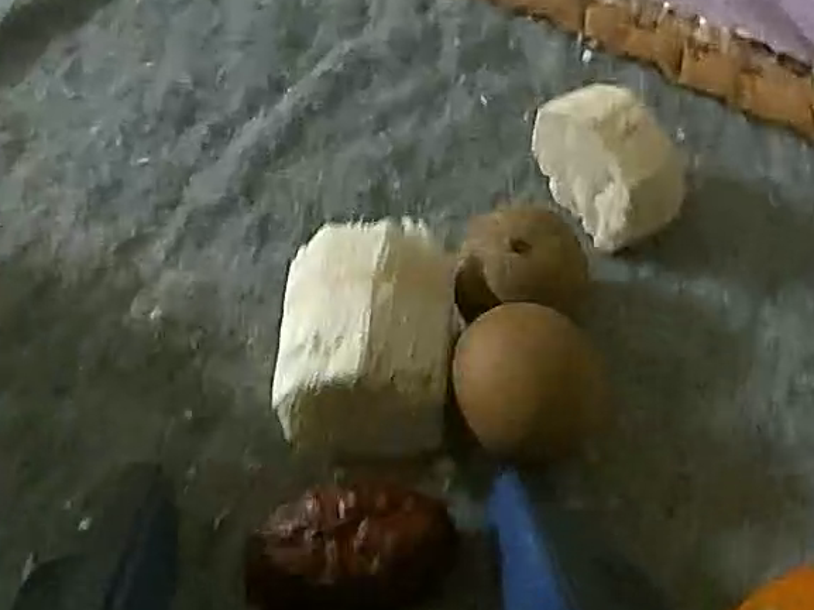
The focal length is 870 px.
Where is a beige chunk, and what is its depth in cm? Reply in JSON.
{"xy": [605, 160], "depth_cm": 13.8}
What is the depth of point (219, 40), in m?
0.195
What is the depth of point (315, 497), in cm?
11.9
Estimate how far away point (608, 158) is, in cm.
13.8
